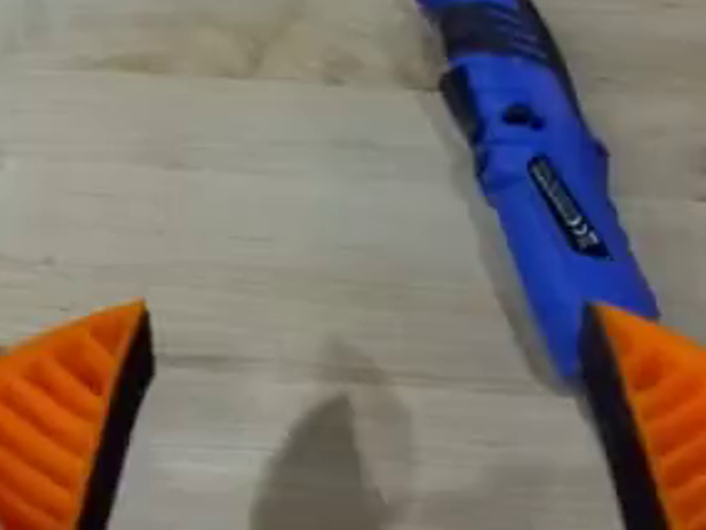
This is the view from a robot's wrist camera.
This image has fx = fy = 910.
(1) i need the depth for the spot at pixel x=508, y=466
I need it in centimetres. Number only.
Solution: 38
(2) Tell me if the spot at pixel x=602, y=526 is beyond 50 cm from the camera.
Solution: no
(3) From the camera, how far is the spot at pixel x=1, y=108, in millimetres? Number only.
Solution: 430
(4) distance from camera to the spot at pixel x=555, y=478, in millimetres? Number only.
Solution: 376
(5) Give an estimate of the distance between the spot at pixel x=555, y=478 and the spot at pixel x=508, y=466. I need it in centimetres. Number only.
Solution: 2
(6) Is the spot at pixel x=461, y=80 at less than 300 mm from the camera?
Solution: no
